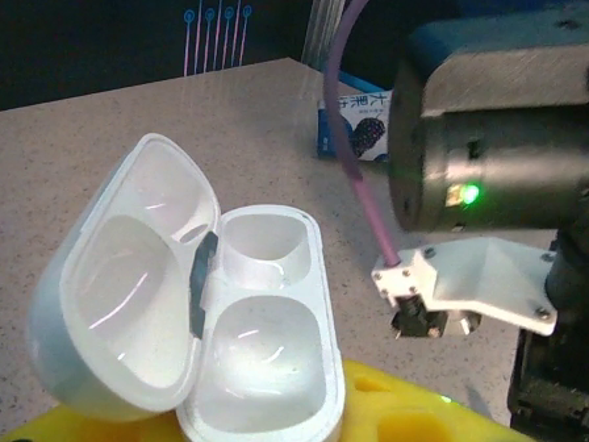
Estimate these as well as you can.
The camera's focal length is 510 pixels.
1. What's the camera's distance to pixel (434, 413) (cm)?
7.0
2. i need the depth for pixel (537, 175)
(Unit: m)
0.156
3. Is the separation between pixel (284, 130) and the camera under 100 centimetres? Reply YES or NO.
YES.
